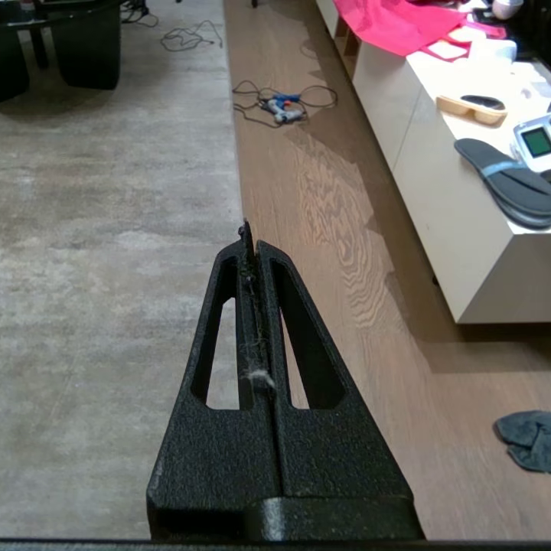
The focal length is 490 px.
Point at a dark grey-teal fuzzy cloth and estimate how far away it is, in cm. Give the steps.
Pixel: (536, 433)
Endpoints: (534, 470), (545, 412)
Size in pixels = sqrt((545 - 534)^2 + (470 - 412)^2) = 59 px
Physical size: about 12.4 cm
Distance from the camera = focal length * physical size / size in pixels = 490 * 12.4 / 59 = 103.0 cm
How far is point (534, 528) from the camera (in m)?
0.94
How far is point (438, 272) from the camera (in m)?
1.22
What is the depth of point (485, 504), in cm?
98.6
